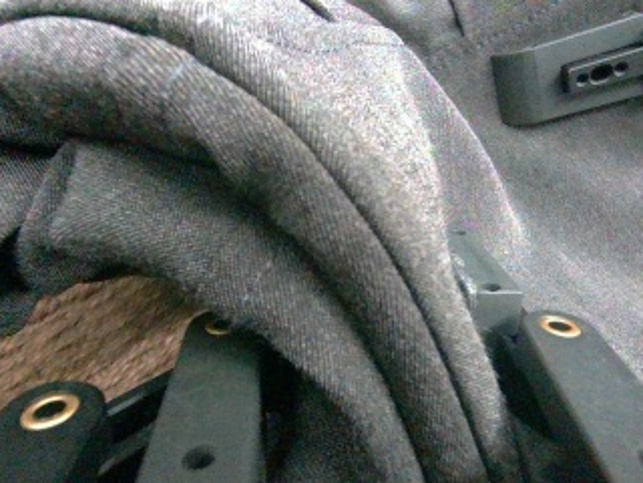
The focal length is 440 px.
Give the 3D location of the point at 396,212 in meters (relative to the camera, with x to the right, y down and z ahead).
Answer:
(0.011, -0.004, 0.062)

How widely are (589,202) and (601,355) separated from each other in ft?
0.222

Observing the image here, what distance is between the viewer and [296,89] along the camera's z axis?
6.1 cm

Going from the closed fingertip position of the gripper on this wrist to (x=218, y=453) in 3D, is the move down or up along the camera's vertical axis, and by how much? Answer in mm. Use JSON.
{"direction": "down", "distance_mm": 18}

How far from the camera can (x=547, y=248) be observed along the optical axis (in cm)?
11.2

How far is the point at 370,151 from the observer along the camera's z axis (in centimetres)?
6.2

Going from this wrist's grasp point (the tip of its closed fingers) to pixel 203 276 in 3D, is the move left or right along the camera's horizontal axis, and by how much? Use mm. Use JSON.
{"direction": "left", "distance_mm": 28}

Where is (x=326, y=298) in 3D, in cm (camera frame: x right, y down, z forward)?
(0.1, 0.8, 6.3)

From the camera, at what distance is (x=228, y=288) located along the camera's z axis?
6.5cm

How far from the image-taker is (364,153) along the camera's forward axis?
0.062m

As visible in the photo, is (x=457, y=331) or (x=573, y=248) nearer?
(x=457, y=331)

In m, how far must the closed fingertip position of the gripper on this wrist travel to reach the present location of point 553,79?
0.076

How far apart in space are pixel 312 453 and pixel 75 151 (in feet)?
0.194

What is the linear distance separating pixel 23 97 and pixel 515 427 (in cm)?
8.7

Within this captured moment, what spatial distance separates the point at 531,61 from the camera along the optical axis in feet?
0.394

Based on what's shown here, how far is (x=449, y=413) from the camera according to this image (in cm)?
6.1

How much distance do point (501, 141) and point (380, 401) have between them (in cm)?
9.8

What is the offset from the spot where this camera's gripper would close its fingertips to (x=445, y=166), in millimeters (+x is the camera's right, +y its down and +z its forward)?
(22, -27, 0)

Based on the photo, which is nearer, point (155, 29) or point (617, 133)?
point (155, 29)

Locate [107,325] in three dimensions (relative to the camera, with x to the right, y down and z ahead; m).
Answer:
(-0.115, 0.045, 0.234)

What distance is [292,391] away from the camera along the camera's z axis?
0.233 feet

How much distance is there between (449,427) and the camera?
0.062 metres

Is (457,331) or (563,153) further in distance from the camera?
(563,153)

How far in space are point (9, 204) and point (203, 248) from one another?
0.032 meters
